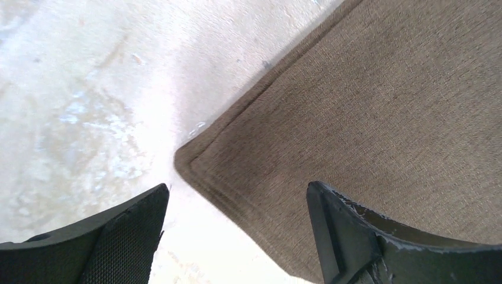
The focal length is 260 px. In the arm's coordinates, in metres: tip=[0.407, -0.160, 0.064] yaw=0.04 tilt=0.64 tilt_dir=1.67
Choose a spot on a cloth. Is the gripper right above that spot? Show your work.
Cloth: at (370, 115)
Spot straight below the gripper: (247, 165)
Gap right in the image: about 0.091 m
Gap up in the image: about 0.038 m
Image right, in the arm's axes = (cos(yaw), sin(yaw)) = (cos(0.04), sin(0.04)) = (0.999, 0.040)
Image up, in the arm's axes = (-sin(yaw), cos(yaw)) = (-0.040, 0.999)
Move = gap right * image right + gap up * image up = 0.091 * (0.999, 0.040) + 0.038 * (-0.040, 0.999) = (0.089, 0.042) m
Target = tip + move = (0.407, -0.160) + (0.089, 0.042) = (0.496, -0.118) m
Length of the move = sqrt(0.089^2 + 0.042^2) = 0.098 m
Lined up (within 0.02 m)? 0.098 >= 0.02, so no
